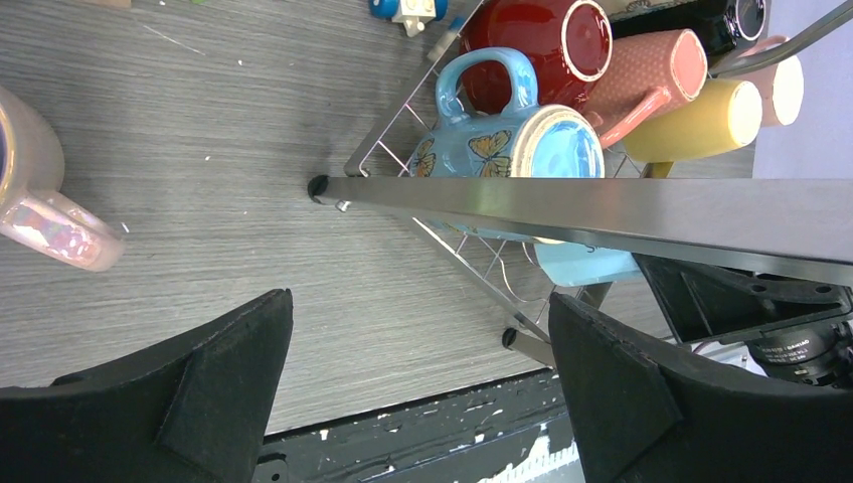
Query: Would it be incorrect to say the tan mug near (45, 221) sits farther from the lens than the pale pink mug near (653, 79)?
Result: yes
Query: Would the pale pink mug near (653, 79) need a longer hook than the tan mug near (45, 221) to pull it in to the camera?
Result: yes
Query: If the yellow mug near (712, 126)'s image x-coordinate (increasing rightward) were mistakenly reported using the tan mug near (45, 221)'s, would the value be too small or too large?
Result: too small
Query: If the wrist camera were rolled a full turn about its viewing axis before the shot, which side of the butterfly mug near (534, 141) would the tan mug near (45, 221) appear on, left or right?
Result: left
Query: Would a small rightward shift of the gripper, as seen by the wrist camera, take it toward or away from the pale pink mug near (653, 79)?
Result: toward
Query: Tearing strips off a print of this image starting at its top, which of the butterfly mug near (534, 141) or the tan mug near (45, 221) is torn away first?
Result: the butterfly mug
